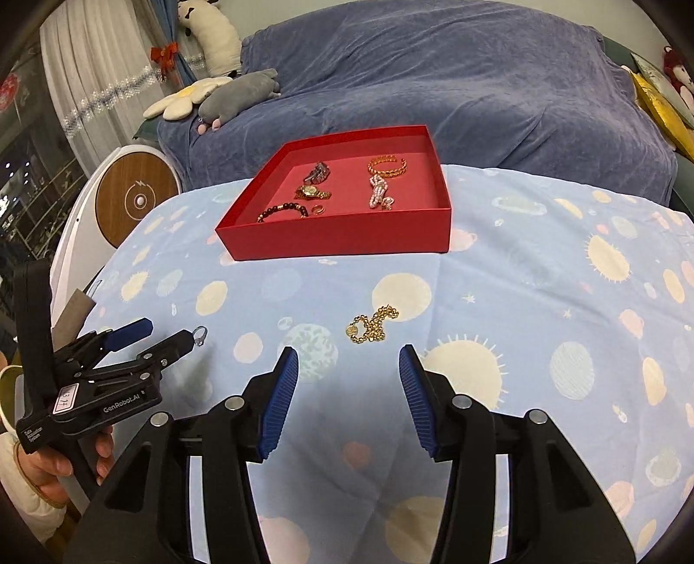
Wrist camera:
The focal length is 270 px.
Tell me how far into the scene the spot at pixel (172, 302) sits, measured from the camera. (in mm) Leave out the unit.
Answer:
275
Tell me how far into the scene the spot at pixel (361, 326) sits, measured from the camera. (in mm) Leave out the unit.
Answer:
209
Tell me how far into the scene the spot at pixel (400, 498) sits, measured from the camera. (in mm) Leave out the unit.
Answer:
119
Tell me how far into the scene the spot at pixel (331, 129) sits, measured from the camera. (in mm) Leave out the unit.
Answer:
761
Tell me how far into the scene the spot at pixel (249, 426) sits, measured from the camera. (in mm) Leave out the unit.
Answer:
70
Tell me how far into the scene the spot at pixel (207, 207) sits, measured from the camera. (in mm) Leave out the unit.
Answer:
418
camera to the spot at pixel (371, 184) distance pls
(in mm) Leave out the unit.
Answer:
330
